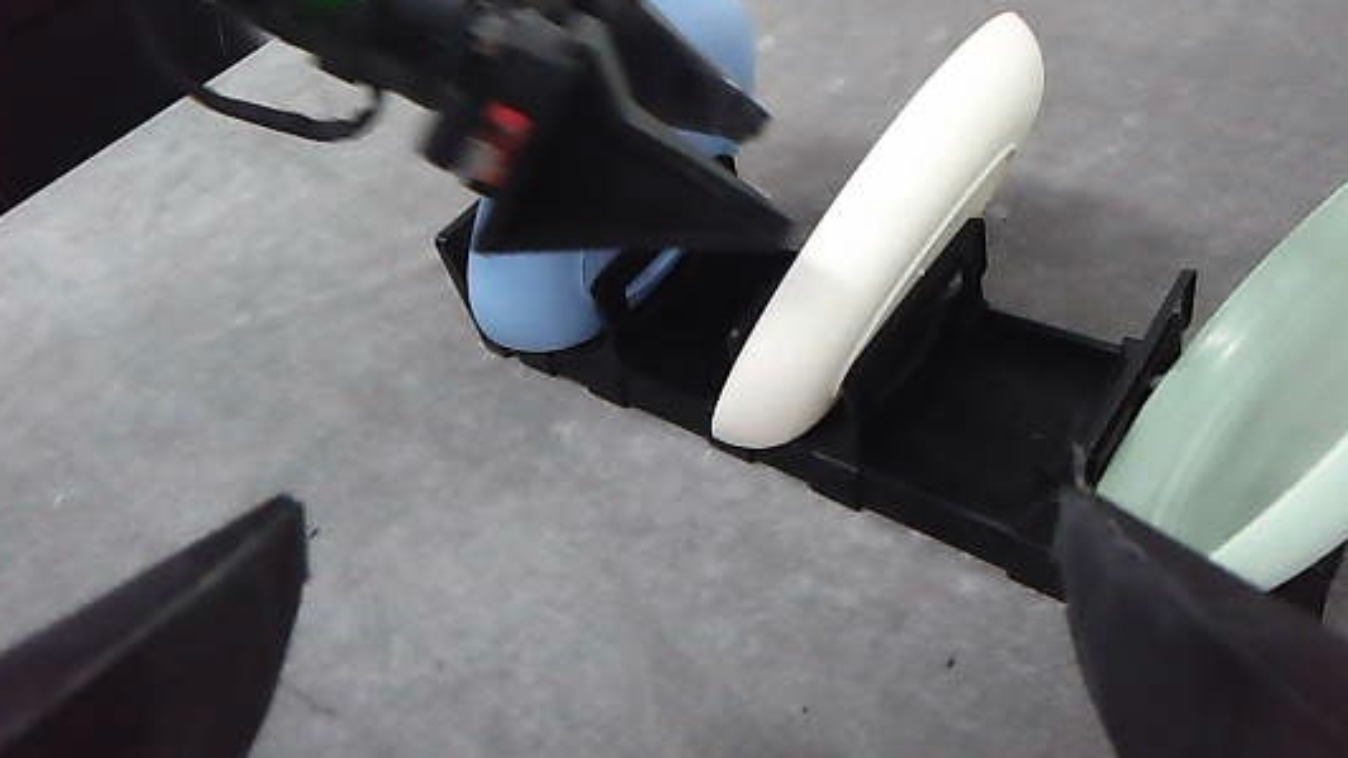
The length of the white plate @ column 933, row 168 is what in millimeters?
174 millimeters
If I'm looking through this camera, how far away is the white plate @ column 933, row 168 in millimeters?
359 millimeters
